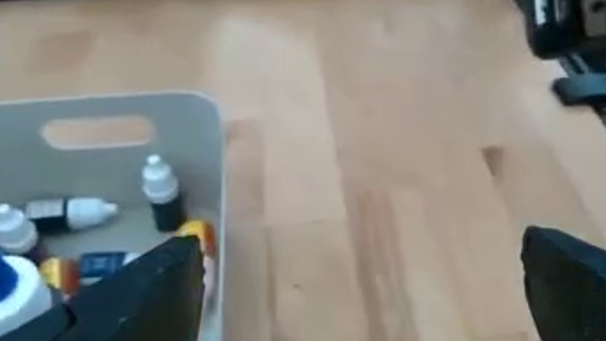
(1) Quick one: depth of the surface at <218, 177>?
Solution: 29.7 centimetres from the camera.
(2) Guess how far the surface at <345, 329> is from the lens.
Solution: The surface at <345, 329> sits about 27.8 centimetres away.
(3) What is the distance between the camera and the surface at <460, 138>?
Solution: Looks like 37.5 centimetres.
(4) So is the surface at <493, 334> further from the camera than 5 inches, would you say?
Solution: yes
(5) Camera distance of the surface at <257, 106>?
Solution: Its depth is about 40.7 centimetres.
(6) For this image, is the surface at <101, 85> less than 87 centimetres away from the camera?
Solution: yes
